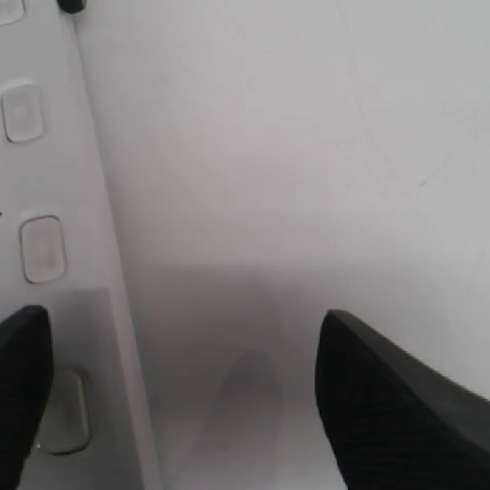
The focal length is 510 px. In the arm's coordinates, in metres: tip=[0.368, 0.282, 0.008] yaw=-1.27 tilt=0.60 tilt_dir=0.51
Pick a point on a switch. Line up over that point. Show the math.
Switch: at (65, 413)
Going straight down, the gripper lands at: (192, 369)
Error right in the image ≈ -0.027 m
Error up in the image ≈ -0.009 m
Image right, in the arm's axes = (cos(yaw), sin(yaw)) = (cos(-1.27), sin(-1.27)) = (0.296, -0.955)
Image up, in the arm's axes = (-sin(yaw), cos(yaw)) = (0.955, 0.296)
Move = error right × image right + error up × image up = -0.027 × (0.296, -0.955) + (-0.009) × (0.955, 0.296) = (-0.017, 0.023) m
Goal = tip + move = (0.368, 0.282) + (-0.017, 0.023) = (0.351, 0.305) m
Distance to move = √((-0.017)² + 0.023²) = 0.029 m
Lined up before the move (within 0.02 m)? 0.029 ≥ 0.02, so no
